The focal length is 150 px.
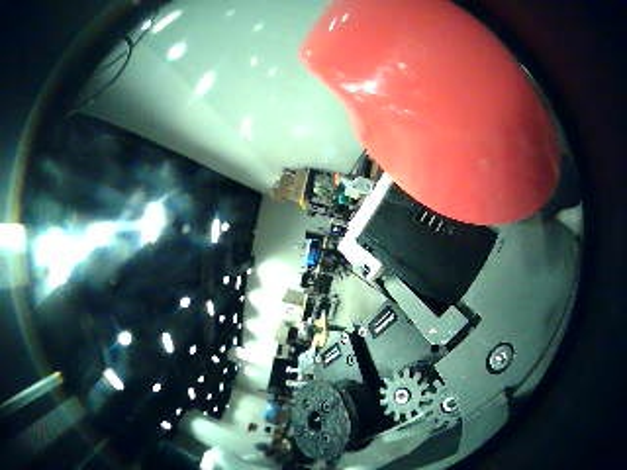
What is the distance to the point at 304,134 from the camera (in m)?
1.187

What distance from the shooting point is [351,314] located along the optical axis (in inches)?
106.97

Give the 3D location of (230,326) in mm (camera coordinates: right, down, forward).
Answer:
(-3361, 3840, 4963)

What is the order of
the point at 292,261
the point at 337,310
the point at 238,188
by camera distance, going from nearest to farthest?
the point at 337,310 → the point at 238,188 → the point at 292,261

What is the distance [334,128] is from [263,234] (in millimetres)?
5544

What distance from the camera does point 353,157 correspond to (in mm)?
1389

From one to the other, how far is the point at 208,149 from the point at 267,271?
479.3 cm

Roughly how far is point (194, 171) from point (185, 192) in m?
0.616

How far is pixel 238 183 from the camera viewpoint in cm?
466.9

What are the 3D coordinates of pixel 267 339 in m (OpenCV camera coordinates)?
(-1.937, 4.652, 5.407)

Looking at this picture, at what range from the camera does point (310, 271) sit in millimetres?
5204

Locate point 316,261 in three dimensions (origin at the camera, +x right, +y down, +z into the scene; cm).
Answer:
(13.7, 92.0, 468.7)

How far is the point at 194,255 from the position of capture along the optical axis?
339.5cm

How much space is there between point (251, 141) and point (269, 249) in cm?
485.5

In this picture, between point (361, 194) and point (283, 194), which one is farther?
point (283, 194)

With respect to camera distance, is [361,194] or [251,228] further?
[251,228]

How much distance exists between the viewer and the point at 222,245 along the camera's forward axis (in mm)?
4423

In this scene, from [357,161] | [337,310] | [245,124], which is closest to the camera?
[245,124]

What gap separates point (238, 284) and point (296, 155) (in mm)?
5520

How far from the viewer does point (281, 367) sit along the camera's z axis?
1.359 meters

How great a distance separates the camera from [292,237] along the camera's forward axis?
5.749 m

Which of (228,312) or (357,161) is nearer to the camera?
(357,161)

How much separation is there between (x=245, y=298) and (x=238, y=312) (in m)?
0.696
